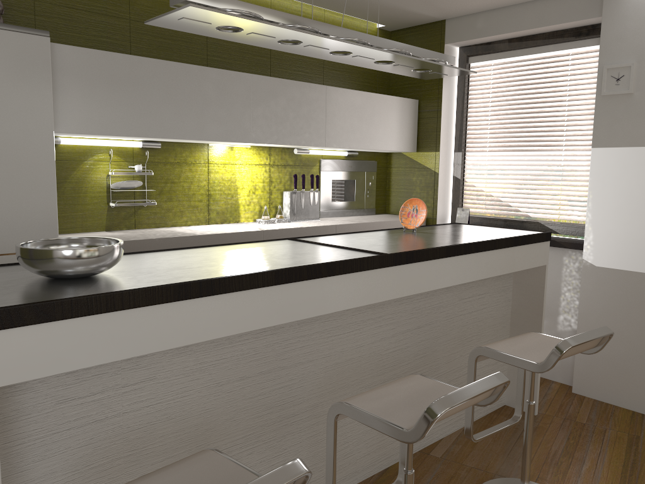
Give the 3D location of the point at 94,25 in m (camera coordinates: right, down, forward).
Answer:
(-1.29, -1.22, 3.16)

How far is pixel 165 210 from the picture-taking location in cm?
358

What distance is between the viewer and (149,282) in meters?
1.68

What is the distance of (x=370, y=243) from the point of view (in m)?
2.66

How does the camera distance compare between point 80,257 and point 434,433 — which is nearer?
point 80,257

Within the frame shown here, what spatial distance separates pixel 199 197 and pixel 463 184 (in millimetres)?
2204

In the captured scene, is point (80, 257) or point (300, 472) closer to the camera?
point (300, 472)

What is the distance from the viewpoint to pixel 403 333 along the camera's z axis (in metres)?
2.77

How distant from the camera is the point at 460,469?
9.18 feet

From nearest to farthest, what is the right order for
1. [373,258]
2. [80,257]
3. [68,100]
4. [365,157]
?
[80,257] < [373,258] < [68,100] < [365,157]

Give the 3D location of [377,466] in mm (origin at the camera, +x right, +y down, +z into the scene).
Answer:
(271, 1100, 2744)

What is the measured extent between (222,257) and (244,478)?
100 cm

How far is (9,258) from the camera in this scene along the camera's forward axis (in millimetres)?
2567

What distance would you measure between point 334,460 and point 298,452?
0.57 metres

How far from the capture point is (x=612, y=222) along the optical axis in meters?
3.53

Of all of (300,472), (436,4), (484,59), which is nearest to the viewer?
(300,472)

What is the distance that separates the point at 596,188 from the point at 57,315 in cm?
330

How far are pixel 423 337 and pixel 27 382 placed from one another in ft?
6.18

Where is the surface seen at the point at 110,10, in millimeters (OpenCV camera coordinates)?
(-1218, -1330, 3210)

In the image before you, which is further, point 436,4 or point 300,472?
point 436,4

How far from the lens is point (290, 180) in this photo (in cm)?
425

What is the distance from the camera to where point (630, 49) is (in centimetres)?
338

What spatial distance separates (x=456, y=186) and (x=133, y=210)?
2602 mm
